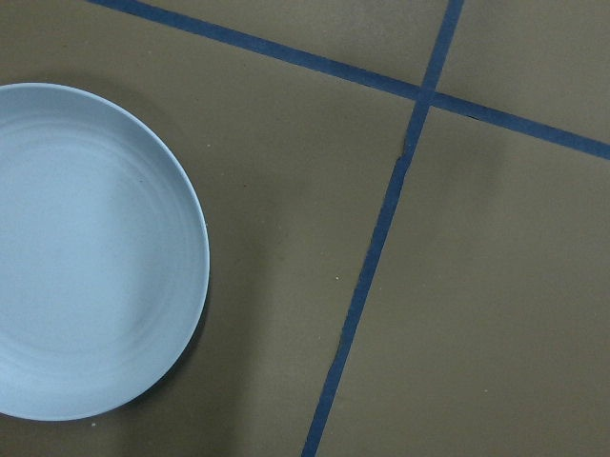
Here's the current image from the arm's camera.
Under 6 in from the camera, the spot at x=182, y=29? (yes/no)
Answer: No.
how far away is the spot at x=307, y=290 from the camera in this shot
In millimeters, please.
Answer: 319 mm.
